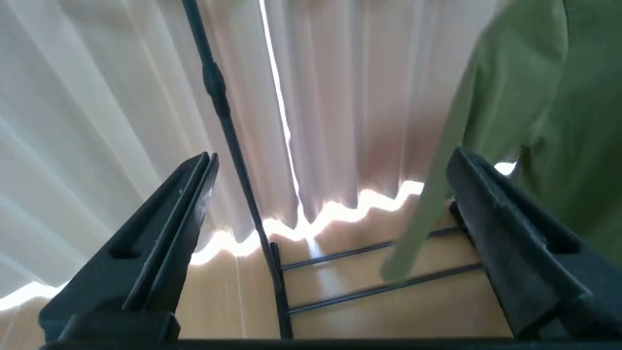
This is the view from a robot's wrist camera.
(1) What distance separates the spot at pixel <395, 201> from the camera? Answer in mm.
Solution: 1222
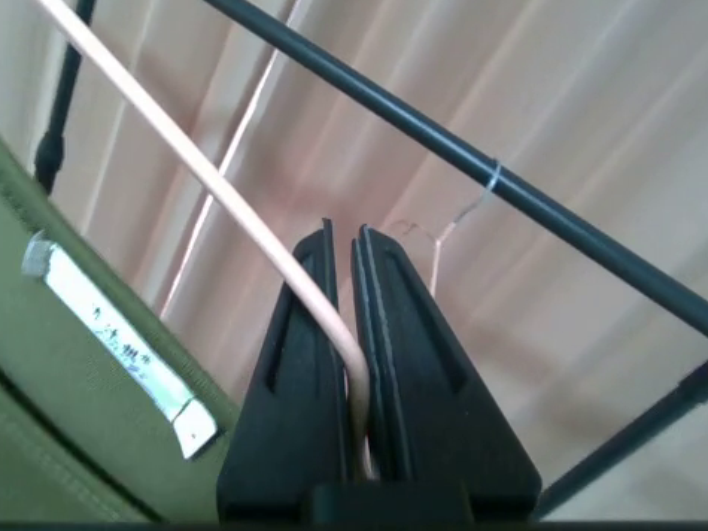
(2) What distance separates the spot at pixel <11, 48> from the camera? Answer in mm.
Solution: 696
